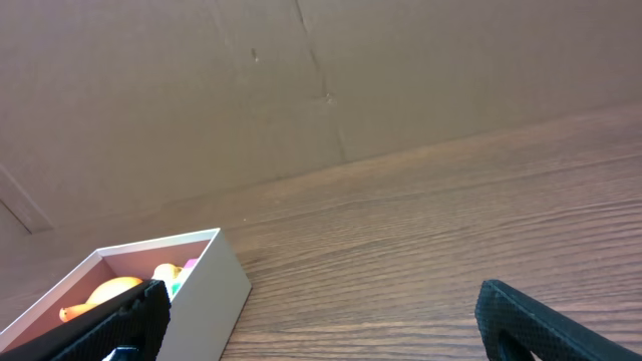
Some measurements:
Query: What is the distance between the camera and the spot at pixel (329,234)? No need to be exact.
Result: 45 cm
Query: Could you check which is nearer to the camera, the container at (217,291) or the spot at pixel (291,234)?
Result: The container at (217,291)
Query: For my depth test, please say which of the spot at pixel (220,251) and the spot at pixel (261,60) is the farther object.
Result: The spot at pixel (261,60)
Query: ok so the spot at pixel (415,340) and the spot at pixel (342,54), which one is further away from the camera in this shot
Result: The spot at pixel (342,54)
